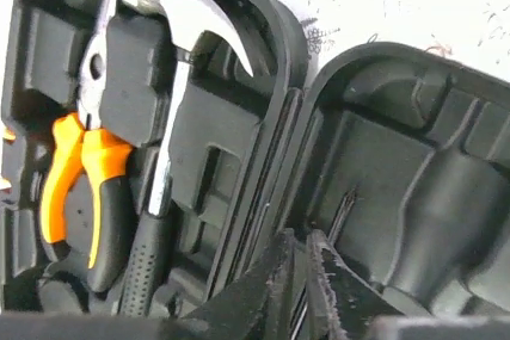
Operator: Is it a move to the right to line the TCP up with the hammer?
Robot: no
Operator: how far in front of the tool tip is the hammer, along the approach
Roughly is fine.
Robot: Approximately 0.09 m.
